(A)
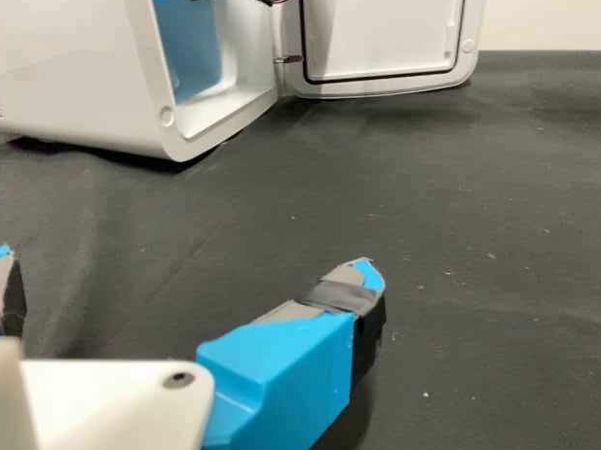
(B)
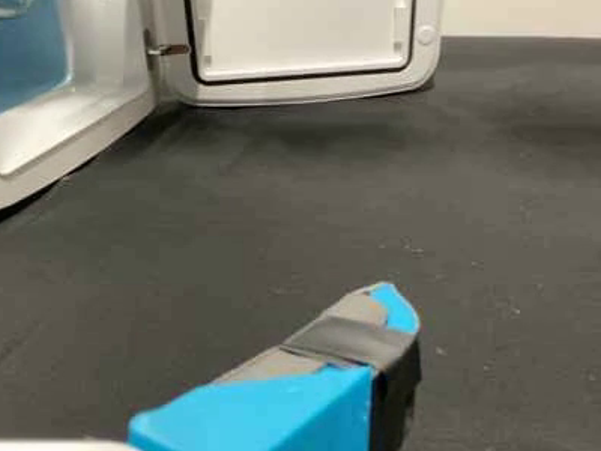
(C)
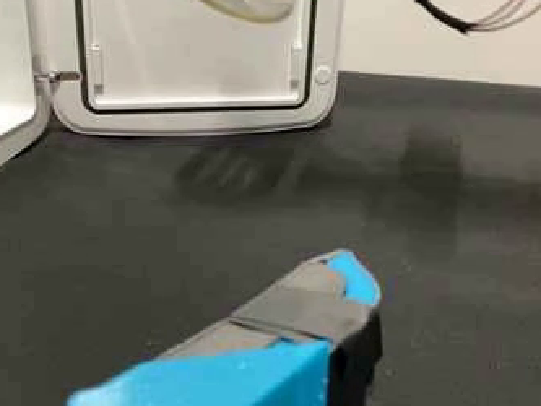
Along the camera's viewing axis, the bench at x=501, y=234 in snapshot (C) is 0.514 metres out.
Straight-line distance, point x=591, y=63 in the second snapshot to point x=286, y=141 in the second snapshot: 0.356 metres.
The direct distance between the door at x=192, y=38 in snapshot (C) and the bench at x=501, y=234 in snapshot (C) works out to 0.315 metres.
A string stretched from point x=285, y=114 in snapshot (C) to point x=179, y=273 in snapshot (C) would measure 0.276 metres.
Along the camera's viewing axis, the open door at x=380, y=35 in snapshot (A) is 0.585 metres out.
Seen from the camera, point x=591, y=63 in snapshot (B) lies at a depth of 0.706 metres.
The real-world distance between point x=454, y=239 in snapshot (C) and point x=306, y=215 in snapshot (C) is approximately 0.104 metres.
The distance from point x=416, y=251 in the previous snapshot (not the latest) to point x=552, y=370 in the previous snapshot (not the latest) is 0.115 metres.
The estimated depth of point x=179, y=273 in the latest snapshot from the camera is 0.450 metres.
